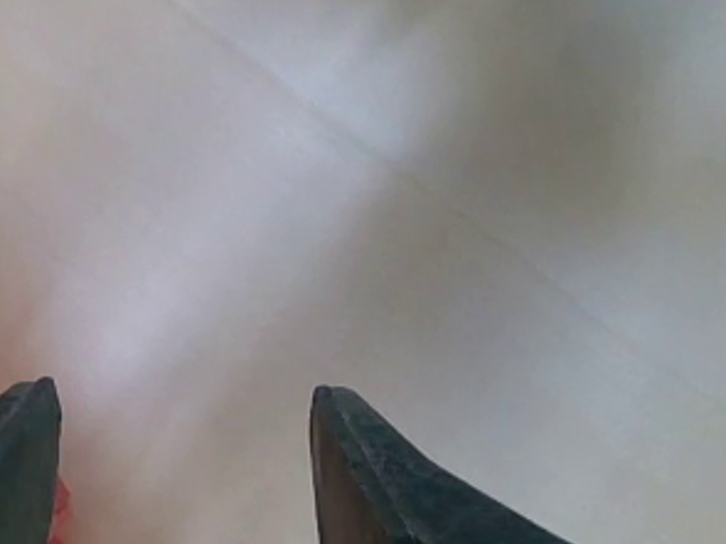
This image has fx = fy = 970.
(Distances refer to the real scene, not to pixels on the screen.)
dist point (111,486) to point (340,148) = 11.2 cm.
point (52,244) observed depth = 25.8 cm.
point (601,40) range from camera = 28.1 cm.
point (609,244) z-depth = 27.7 cm.
